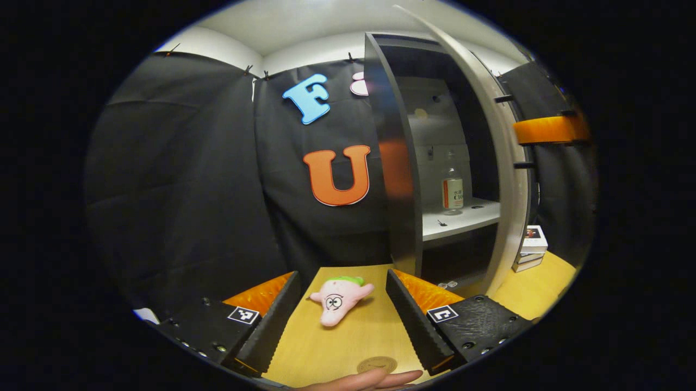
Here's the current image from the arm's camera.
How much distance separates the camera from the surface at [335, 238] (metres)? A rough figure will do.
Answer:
roughly 0.83 metres
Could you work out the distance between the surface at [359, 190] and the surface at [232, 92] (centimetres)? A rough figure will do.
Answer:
roughly 85 centimetres
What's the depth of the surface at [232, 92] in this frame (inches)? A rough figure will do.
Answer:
roughly 21 inches
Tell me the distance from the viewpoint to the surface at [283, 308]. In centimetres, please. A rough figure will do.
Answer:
roughly 9 centimetres
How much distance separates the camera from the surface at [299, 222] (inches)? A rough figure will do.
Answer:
roughly 32 inches
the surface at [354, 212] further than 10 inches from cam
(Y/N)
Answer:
Y
